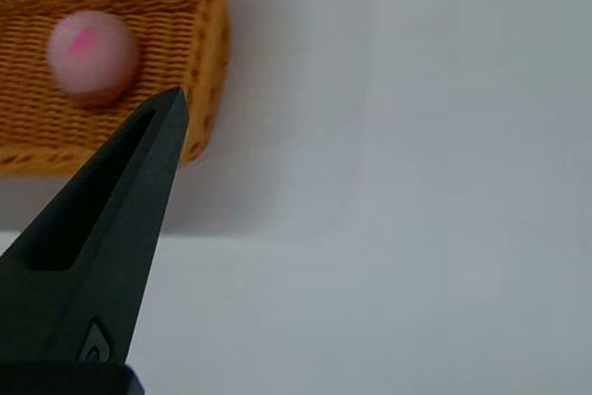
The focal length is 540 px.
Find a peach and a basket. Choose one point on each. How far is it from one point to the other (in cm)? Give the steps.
Peach: at (93, 54), depth ≈ 36.5 cm
Basket: at (15, 39), depth ≈ 44.4 cm
Difference across the image ≈ 10.4 cm
Depth difference = 44.4 − 36.5 = 7.9 cm
Total distance = √(difference across the image² + depth difference²) = √(10.4² + 7.9²) = 13.1 cm
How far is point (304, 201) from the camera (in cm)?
34.2
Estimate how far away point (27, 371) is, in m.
0.062
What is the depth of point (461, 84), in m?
0.357
